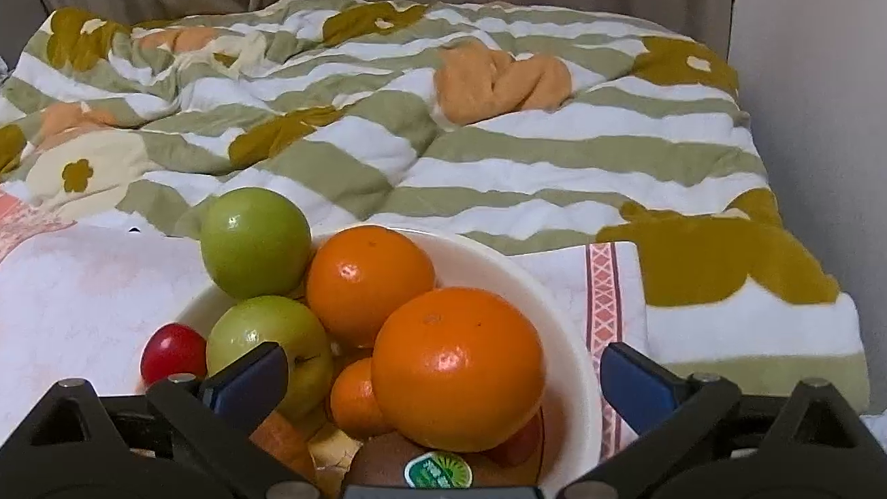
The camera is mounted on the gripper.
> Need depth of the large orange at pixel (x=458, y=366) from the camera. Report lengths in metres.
0.142 metres
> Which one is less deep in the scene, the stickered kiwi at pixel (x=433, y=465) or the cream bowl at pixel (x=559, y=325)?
The stickered kiwi
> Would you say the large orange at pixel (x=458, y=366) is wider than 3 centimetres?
Yes
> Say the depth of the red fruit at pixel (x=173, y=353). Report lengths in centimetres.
19.2 centimetres
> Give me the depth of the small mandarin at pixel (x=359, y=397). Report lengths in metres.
0.179 metres
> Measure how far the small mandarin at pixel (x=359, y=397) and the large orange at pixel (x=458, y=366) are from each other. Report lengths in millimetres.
56 millimetres
